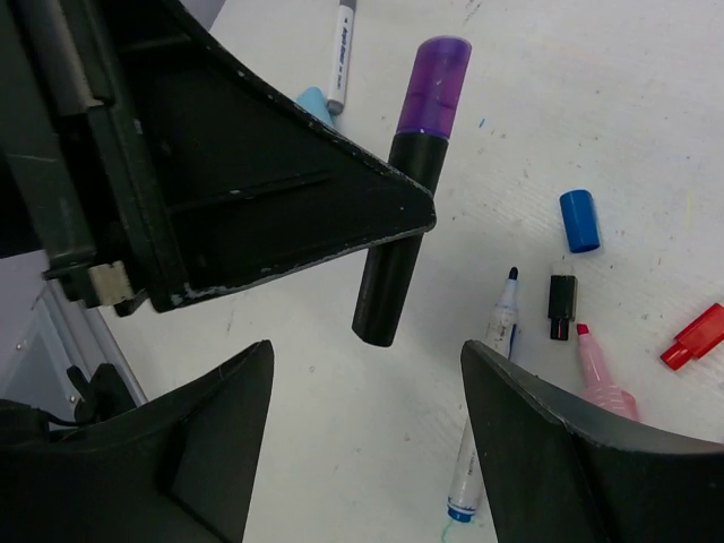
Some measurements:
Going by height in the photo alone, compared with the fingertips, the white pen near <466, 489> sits lower.
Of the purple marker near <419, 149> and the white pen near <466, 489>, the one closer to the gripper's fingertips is the purple marker.
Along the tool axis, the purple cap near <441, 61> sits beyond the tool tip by 6 centimeters.
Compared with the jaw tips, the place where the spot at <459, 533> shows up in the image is lower.
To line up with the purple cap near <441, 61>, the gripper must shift right.
